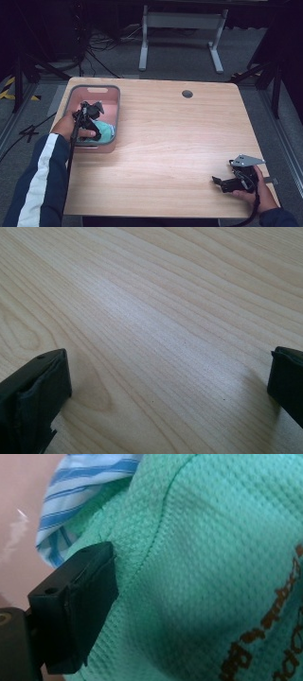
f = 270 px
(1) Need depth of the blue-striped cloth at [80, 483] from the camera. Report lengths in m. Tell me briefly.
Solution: Around 0.096 m.
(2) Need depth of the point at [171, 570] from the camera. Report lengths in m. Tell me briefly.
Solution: Around 0.083 m.
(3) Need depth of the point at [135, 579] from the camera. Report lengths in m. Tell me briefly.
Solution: Around 0.093 m.
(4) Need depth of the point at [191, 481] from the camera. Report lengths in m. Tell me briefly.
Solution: Around 0.076 m.
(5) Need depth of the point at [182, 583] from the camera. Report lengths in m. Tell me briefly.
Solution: Around 0.080 m.
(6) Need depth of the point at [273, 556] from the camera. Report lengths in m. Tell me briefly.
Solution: Around 0.073 m.
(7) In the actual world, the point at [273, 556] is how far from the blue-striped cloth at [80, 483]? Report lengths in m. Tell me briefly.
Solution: It's about 0.069 m.
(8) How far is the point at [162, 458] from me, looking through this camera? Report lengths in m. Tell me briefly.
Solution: 0.079 m, roughly.
